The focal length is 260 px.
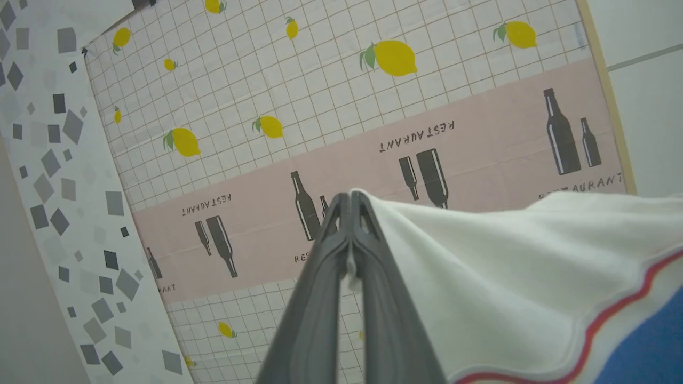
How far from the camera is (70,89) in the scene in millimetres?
793

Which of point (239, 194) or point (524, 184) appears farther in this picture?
point (239, 194)

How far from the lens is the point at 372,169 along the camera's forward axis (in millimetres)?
625

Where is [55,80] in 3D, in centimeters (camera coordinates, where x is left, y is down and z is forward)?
(93.2, -33.6, 80.4)

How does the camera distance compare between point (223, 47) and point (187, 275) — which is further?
point (187, 275)

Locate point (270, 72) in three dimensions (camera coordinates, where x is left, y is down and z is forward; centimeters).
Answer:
(17.4, -27.8, 65.0)

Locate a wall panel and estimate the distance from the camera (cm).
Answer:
[299, 91], 64.1 cm

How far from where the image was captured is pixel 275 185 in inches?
26.69

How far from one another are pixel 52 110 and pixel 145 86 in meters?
0.413

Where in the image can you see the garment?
(507, 277)

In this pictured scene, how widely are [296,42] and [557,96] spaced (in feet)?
1.948

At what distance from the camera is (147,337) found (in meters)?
0.834

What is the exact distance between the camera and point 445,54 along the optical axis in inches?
22.34

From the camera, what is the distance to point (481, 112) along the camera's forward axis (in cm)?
56.6

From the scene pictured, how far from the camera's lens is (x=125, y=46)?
732mm

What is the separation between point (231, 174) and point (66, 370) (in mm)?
1047

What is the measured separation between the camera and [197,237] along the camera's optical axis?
2.442 ft

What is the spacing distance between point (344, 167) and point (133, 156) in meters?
0.642

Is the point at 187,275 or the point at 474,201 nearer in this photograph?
the point at 474,201
